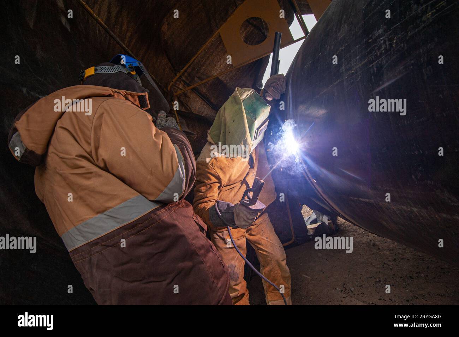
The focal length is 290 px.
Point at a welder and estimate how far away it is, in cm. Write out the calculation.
Location: (120, 188)
Edges: (69, 87), (180, 304)
Apparent span = √((180 - 69)² + (304 - 87)²) = 244 px
Real span ≈ 86.0 cm
Depth = focal length × real span / apparent span = 290 × 86.0 / 244 = 102.2 cm
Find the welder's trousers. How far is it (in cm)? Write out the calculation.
Location: (264, 255)
Edges: (238, 229), (282, 303)
Apparent span = √((282 - 238)² + (303 - 229)²) = 86 px
Real span ≈ 55.9 cm
Depth = focal length × real span / apparent span = 290 × 55.9 / 86 = 188.5 cm
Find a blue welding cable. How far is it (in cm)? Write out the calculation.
Location: (243, 257)
Edges: (215, 205), (285, 304)
Apparent span = √((285 - 215)² + (304 - 205)²) = 121 px
Real span ≈ 66.8 cm
Depth = focal length × real span / apparent span = 290 × 66.8 / 121 = 160.1 cm
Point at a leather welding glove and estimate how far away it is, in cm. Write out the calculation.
Location: (245, 215)
Edges: (234, 217), (262, 210)
Apparent span = √((262 - 234)² + (217 - 210)²) = 29 px
Real span ≈ 15.4 cm
Depth = focal length × real span / apparent span = 290 × 15.4 / 29 = 154.0 cm
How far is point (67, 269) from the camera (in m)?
1.39
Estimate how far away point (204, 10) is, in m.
2.51
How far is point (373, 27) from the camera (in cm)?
96.2
